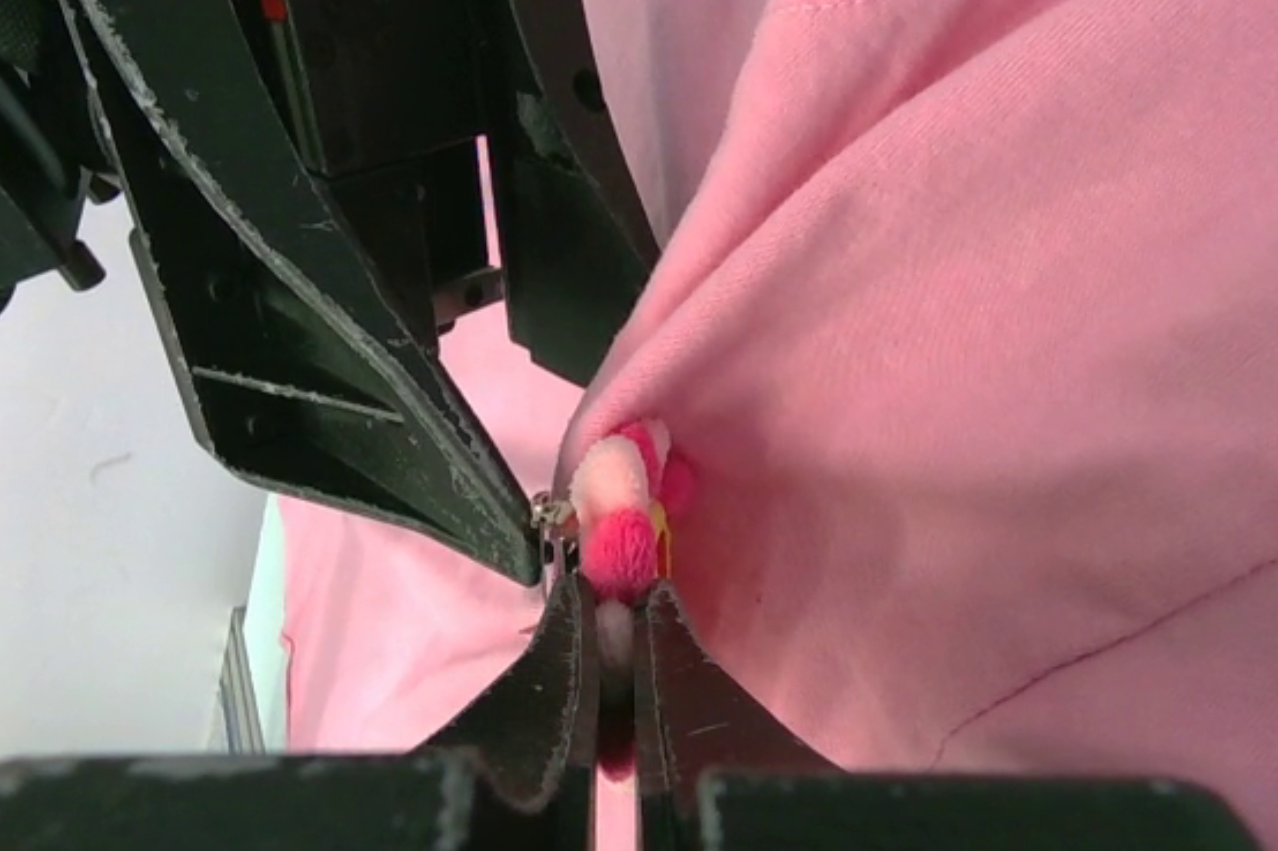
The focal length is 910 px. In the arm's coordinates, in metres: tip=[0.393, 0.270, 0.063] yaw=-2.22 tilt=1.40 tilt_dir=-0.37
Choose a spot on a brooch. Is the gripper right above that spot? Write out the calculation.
Brooch: at (619, 538)
Going straight down, the gripper lands at: (827, 624)
Offset right in the picture ≈ 0.013 m (as if seen from straight overhead; perspective puts the point's pixel left of the landing spot)
Offset up in the picture ≈ 0.004 m
Picture right, in the arm's axes = (cos(yaw), sin(yaw)) = (cos(-2.22), sin(-2.22)) = (-0.605, -0.797)
Picture up, in the arm's axes = (-sin(yaw), cos(yaw)) = (0.797, -0.605)
Move = offset right × picture right + offset up × picture up = 0.013 × (-0.605, -0.797) + 0.004 × (0.797, -0.605) = (-0.005, -0.013) m
Goal = tip + move = (0.393, 0.270) + (-0.005, -0.013) = (0.388, 0.257) m
Length of the move = √((-0.005)² + (-0.013)²) = 0.014 m
Lined up (within 0.02 m)? 0.014 < 0.02, so yes
